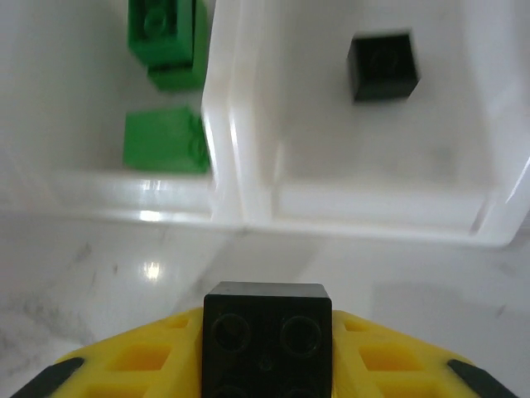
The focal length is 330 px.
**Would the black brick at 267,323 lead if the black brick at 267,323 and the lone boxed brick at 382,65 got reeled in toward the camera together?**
yes

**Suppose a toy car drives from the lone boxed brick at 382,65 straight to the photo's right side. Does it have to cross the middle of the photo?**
no

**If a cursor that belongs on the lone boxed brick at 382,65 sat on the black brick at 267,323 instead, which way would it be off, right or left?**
left

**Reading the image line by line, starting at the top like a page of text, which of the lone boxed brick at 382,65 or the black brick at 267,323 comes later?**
the black brick

